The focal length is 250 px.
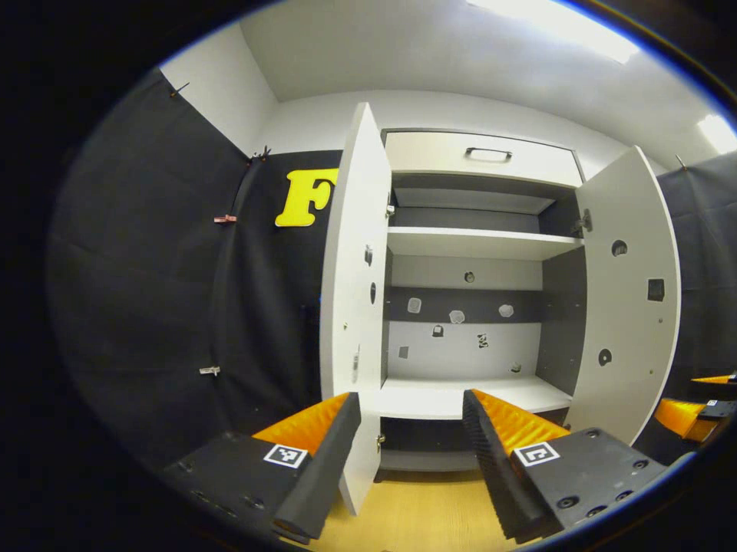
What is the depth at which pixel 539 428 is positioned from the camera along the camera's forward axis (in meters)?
0.064

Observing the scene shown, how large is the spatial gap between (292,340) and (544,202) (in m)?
1.017

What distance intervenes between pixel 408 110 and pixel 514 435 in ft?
4.879

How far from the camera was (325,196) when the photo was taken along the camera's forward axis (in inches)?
37.91

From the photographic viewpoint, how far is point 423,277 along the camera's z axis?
2.520 ft

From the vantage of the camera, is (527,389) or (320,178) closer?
(527,389)

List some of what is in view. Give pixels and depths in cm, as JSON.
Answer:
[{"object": "white shoe cabinet", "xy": [483, 157], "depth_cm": 45.0}]

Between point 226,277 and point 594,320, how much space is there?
118.6cm

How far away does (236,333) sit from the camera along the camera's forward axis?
877 millimetres

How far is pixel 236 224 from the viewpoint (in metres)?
0.925

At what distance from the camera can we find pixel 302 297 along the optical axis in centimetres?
90.5

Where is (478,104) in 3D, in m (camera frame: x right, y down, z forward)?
(0.569, -1.138, 0.976)

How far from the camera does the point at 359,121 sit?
287 mm

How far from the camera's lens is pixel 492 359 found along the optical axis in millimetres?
671

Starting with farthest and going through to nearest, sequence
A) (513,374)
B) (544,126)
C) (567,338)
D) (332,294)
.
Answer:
1. (544,126)
2. (513,374)
3. (567,338)
4. (332,294)

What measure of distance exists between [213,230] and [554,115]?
200.3cm

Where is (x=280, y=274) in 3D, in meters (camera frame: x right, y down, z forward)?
(-0.345, -0.009, 0.917)

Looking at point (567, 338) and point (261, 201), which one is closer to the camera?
point (567, 338)
